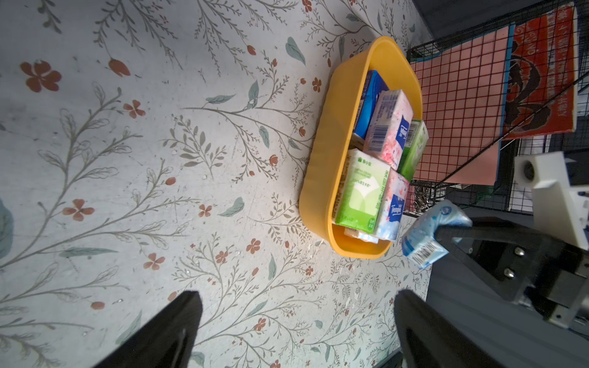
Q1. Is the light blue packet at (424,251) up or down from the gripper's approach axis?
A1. It's down.

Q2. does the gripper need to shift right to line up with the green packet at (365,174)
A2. yes

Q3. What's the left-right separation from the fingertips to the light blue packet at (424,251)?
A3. It's 14.8cm to the right.

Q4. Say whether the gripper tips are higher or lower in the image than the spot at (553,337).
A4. In the image, the gripper tips appear higher than the spot at (553,337).

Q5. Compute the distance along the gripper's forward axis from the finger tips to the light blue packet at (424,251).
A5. It's 11.5cm.

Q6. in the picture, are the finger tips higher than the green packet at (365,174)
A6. No.

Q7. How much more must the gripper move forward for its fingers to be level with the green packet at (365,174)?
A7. Approximately 12.1cm.

